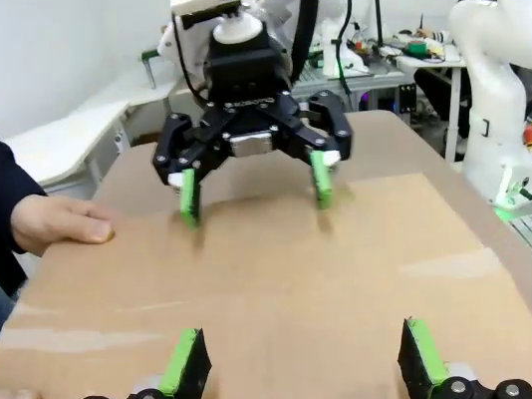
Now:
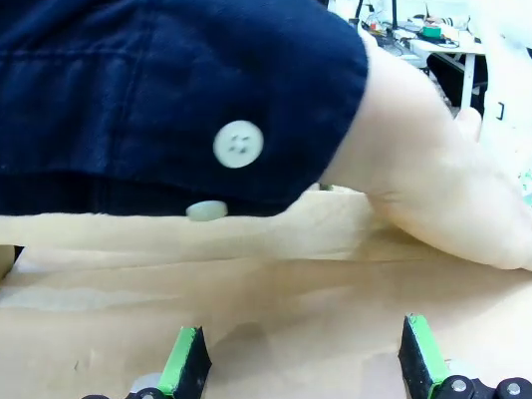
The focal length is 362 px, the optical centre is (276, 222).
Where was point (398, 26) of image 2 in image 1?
[383, 43]
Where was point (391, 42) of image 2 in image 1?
[377, 60]
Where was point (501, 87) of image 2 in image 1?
[485, 104]
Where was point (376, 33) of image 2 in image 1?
[361, 52]
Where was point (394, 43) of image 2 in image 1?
[380, 61]
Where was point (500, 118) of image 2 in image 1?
[485, 134]
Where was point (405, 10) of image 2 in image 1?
[395, 25]
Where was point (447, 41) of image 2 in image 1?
[433, 56]
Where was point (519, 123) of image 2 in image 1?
[504, 138]
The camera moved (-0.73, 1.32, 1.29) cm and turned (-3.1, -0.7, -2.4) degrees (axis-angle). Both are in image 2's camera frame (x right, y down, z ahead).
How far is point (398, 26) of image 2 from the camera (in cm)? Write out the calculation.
Match in image 1: (383, 43)
Lens distortion: too large to triangulate
Estimated depth ≈ 182.7 cm
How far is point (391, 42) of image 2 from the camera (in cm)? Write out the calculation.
Match in image 1: (377, 60)
Lens distortion: too large to triangulate
Estimated depth ≈ 170.6 cm
